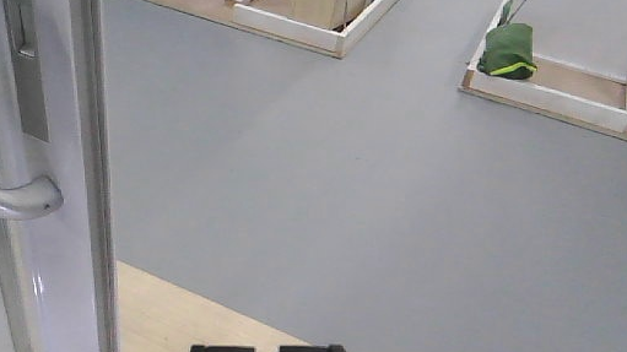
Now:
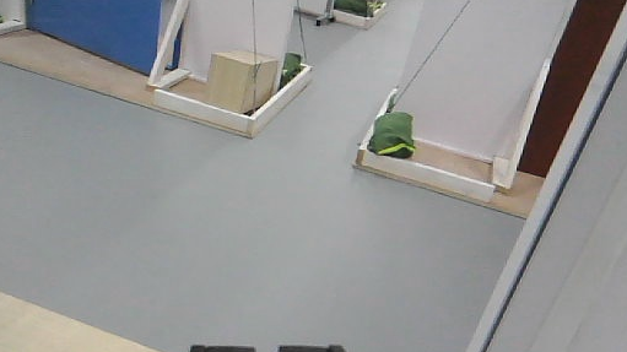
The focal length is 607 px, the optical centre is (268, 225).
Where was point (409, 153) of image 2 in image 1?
[528, 74]
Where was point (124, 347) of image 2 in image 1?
[200, 307]
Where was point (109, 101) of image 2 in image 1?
[186, 18]
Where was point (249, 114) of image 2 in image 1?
[339, 30]
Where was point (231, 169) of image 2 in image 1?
[318, 96]
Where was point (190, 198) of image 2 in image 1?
[273, 130]
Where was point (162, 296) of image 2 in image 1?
[241, 246]
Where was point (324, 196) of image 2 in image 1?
[424, 128]
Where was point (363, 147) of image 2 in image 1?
[472, 67]
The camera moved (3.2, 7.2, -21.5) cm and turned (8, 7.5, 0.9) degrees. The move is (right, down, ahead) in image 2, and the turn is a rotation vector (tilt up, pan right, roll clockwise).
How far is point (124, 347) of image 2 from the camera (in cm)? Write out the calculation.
Match in image 1: (200, 307)
Lens distortion: small
With the camera's turn undone = (200, 307) rotated by (-8, -7.5, -0.9) degrees = (116, 401)
Shift in y = 401 - 347 = 54 px
Pixels from centre = 401 - 225 = 176 px
Depth = (focal length · move down - pixels from centre · move ahead) / shift = (607 · 7.2 - 176 · (-21.5)) / 54 = (4370.4 - (-3784)) / 54 = 8154.4 / 54 = 151.0 cm
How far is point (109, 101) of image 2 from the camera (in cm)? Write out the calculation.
Match in image 1: (186, 18)
Lens distortion: small
With the camera's turn undone = (186, 18) rotated by (-8, -7.5, -0.9) degrees = (105, 107)
Shift in y = 107 - 101 = 6 px, too small to triangulate
Depth by eye ≈ 294.2 cm
